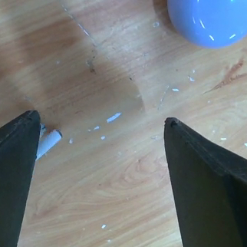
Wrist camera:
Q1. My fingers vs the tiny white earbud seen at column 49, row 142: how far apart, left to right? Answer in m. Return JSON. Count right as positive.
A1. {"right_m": -0.026}

